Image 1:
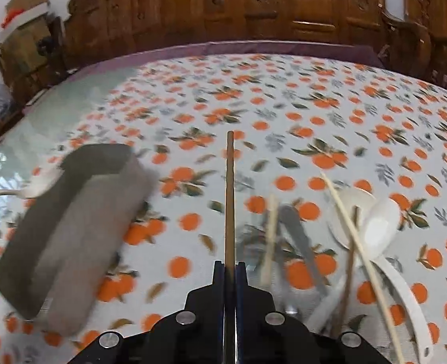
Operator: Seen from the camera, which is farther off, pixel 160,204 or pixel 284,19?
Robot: pixel 284,19
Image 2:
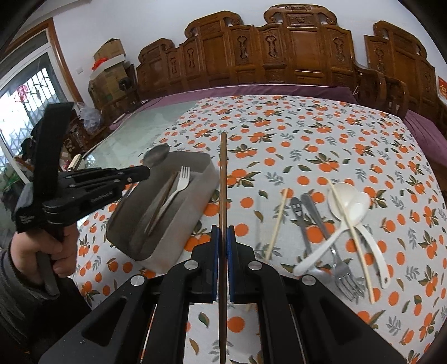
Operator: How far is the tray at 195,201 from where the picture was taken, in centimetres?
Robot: about 25.6 centimetres
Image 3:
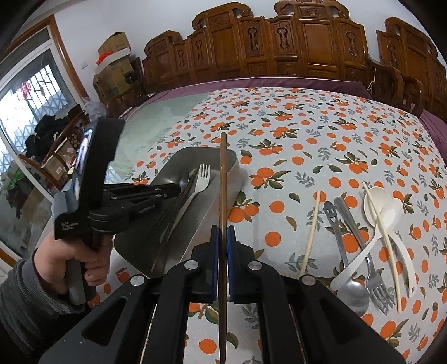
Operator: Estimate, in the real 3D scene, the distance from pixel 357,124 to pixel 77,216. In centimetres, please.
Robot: about 52.0 centimetres
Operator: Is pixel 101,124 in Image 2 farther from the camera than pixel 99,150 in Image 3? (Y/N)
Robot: Y
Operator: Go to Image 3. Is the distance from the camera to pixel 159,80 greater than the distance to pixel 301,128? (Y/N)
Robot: Y
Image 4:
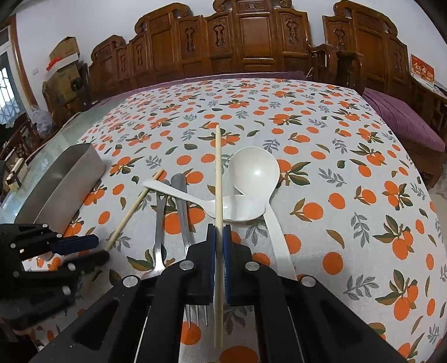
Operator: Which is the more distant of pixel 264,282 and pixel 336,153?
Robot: pixel 336,153
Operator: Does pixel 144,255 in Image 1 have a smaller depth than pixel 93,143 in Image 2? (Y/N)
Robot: Y
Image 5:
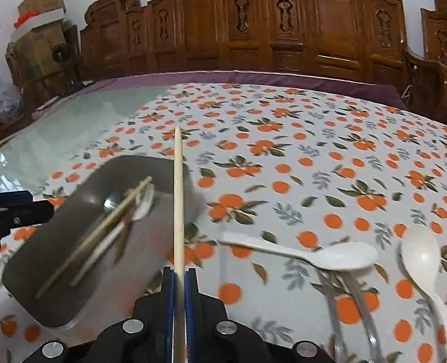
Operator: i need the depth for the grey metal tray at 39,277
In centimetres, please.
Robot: about 20.7 centimetres
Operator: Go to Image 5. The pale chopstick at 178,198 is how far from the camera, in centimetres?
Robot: about 14.8 centimetres
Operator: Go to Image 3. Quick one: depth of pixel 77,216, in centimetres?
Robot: about 10.5 centimetres
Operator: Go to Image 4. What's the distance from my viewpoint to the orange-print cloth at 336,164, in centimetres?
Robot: about 20.2 centimetres
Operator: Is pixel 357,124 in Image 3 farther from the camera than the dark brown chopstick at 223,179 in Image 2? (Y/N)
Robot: Y
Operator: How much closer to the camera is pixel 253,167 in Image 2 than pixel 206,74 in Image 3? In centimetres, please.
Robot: 90.9 centimetres
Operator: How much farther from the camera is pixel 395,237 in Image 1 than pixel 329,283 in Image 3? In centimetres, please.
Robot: 4.0 centimetres
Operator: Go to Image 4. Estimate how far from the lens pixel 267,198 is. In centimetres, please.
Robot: about 17.4 centimetres
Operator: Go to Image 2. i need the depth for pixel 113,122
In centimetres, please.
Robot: about 151.2 centimetres
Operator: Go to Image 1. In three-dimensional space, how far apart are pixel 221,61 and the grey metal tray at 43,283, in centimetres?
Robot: about 56.7 centimetres
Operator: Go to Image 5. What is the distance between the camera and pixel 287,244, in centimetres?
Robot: about 24.1 centimetres
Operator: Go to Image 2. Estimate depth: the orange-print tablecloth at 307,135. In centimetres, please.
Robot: about 35.5 centimetres
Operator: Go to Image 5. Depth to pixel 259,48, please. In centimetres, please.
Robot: about 116.4 centimetres
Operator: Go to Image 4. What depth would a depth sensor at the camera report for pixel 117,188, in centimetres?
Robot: about 23.0 centimetres
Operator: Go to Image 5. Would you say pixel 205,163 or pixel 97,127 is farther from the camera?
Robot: pixel 97,127
